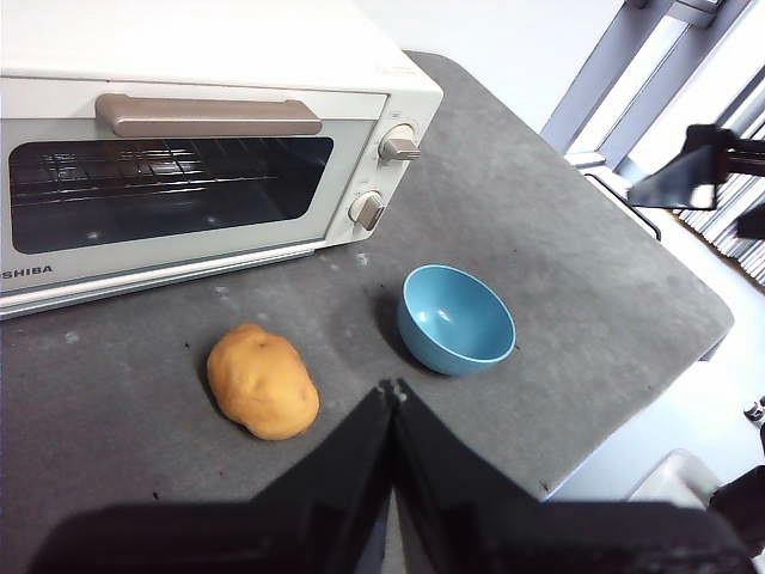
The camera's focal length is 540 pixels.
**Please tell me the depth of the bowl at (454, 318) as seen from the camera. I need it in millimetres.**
Approximately 569 mm.

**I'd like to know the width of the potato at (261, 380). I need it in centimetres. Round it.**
About 7 cm across.

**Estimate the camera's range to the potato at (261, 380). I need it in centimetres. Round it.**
Roughly 38 cm.

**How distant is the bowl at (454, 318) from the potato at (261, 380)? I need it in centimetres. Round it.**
That's roughly 25 cm.

